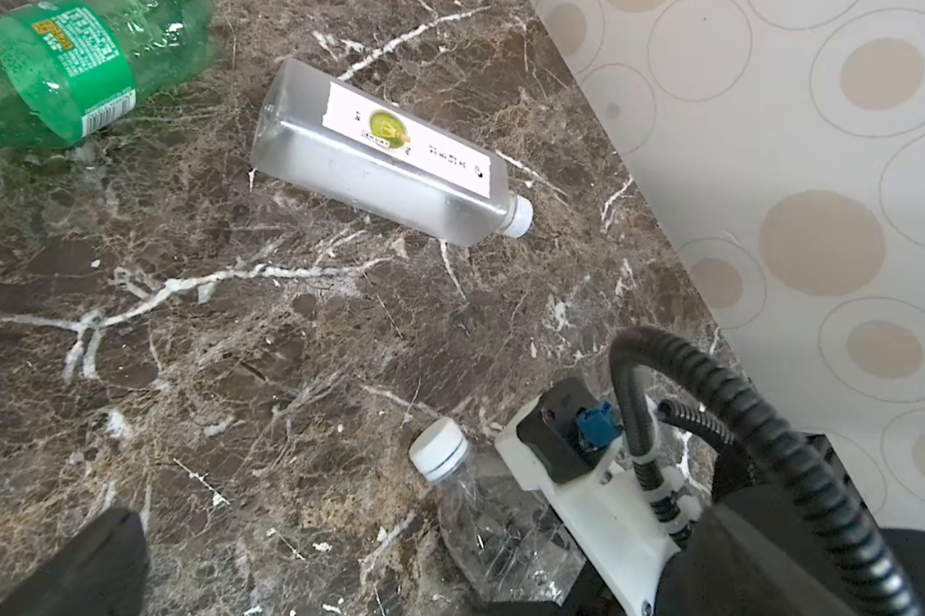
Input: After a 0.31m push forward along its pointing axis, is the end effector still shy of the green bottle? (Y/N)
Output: N.
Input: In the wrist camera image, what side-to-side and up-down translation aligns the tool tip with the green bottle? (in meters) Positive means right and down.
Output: -0.159, -0.038
